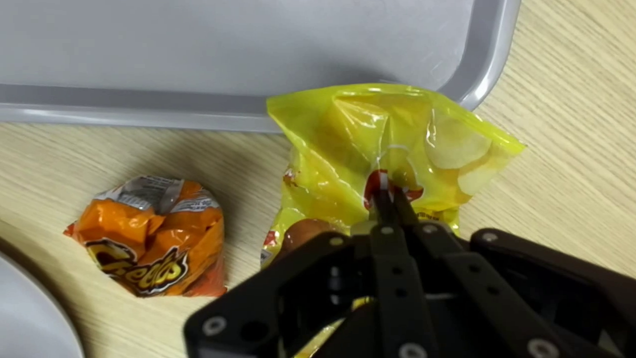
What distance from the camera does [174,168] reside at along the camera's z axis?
0.836ft

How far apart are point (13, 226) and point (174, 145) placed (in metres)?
0.142

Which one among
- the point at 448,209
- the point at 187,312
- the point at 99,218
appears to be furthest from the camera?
the point at 187,312

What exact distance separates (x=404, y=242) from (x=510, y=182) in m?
0.182

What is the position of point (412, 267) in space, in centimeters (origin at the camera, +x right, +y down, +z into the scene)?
(2.5, 2.3, 9.6)

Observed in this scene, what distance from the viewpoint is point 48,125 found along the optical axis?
243mm

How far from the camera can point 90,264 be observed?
28.6 centimetres

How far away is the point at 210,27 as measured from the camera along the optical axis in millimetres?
216

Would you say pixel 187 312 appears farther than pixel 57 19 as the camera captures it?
Yes

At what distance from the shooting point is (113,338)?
0.315 m

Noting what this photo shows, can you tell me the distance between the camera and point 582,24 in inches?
8.58

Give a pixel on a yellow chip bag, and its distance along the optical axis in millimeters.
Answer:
(344,134), 169 millimeters

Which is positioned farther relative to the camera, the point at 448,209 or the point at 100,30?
the point at 100,30

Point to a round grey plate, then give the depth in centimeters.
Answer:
[33, 318], 30.2 centimeters

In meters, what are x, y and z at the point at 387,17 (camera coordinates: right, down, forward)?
(0.041, -0.095, 0.214)

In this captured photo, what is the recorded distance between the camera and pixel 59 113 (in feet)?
0.725

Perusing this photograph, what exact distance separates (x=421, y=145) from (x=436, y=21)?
0.322 ft

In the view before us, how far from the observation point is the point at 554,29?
0.719ft

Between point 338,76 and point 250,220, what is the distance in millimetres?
122
